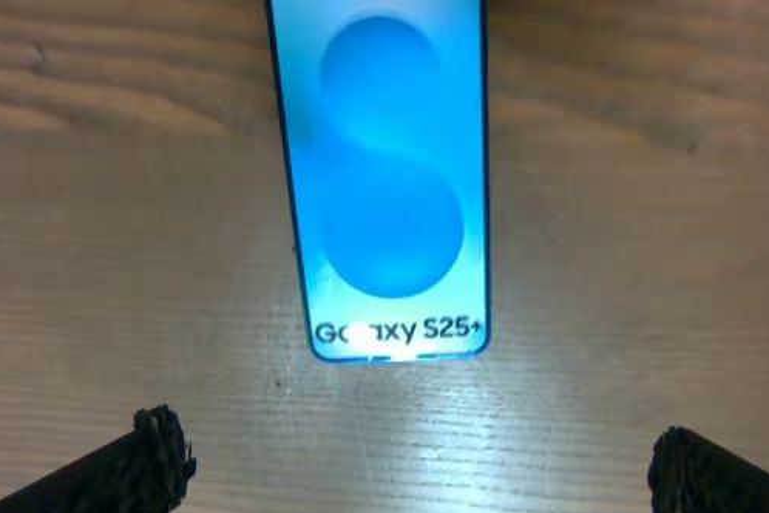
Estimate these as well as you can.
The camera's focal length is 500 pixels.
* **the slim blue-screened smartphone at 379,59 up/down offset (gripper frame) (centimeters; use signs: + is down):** -6
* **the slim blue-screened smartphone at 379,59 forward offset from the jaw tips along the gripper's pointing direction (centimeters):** 12
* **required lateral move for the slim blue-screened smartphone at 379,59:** left
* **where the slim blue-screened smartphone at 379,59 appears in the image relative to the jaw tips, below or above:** above
